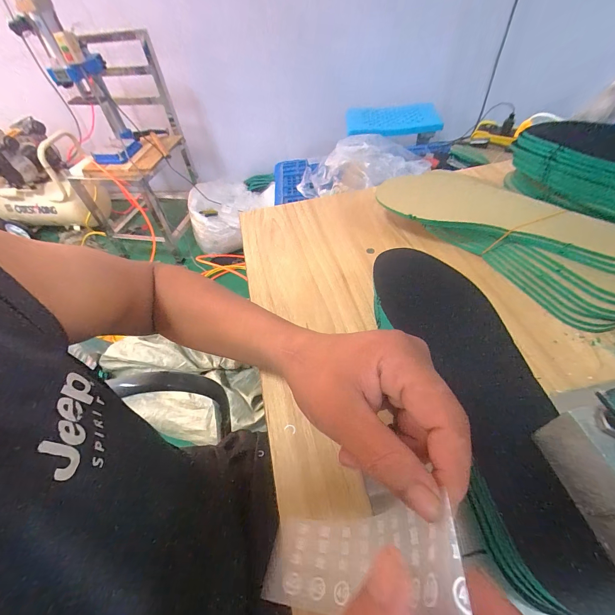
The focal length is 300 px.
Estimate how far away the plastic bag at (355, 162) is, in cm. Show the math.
Edge pixels: (297, 188), (431, 165)
Physical size ≈ 41.3 cm
Apparent size = √((431 - 297)² + (188 - 165)²) = 136 px
Distance from the camera = focal length · physical size / apparent size = 300 · 41.3 / 136 = 91.1 cm
